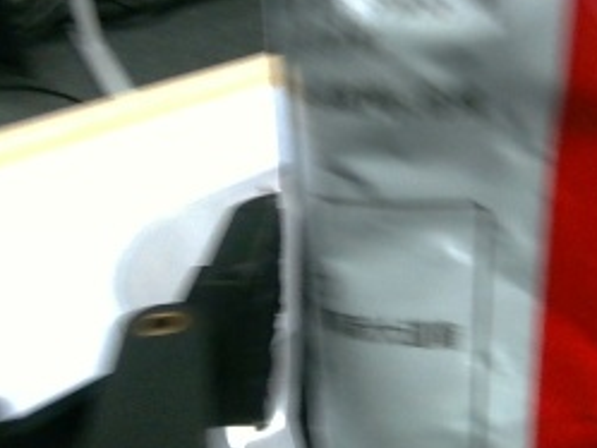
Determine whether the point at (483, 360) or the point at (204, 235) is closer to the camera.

point at (483, 360)

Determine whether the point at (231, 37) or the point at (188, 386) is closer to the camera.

point at (188, 386)

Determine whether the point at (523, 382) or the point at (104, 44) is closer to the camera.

point at (523, 382)

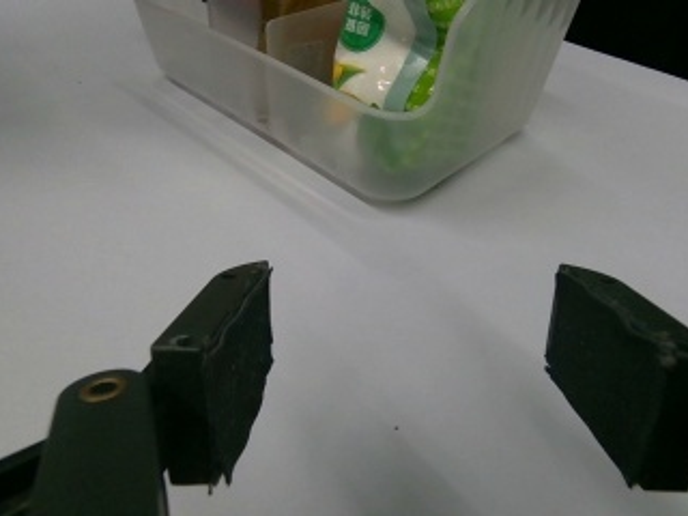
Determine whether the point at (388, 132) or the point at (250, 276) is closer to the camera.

point at (250, 276)

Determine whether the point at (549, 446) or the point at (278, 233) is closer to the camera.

point at (549, 446)

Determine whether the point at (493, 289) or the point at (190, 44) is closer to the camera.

point at (493, 289)

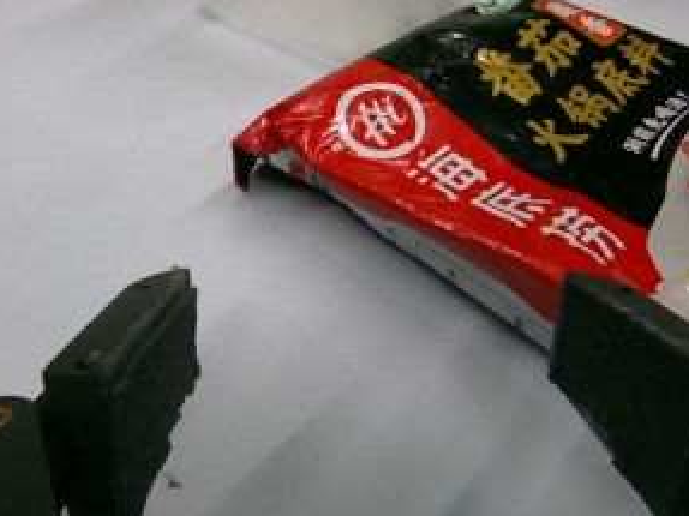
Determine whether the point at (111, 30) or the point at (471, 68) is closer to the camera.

point at (471, 68)

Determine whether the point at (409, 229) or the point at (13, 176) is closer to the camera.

point at (409, 229)

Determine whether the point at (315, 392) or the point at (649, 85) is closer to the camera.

point at (315, 392)

